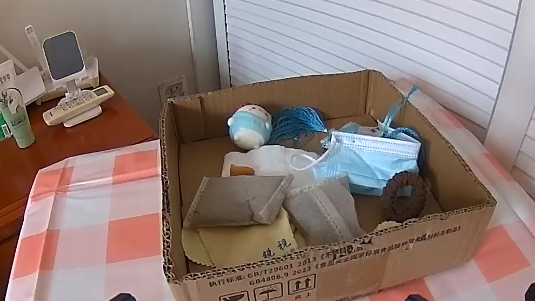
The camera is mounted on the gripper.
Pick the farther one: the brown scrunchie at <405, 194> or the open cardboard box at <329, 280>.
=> brown scrunchie
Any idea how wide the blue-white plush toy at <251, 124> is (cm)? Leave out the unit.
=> 4.6
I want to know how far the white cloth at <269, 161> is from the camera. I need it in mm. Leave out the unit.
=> 406
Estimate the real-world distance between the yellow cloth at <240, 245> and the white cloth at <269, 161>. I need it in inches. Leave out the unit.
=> 4.3
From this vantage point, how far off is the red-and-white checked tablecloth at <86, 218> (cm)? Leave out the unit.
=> 39.8
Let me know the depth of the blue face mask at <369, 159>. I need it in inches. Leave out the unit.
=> 14.7
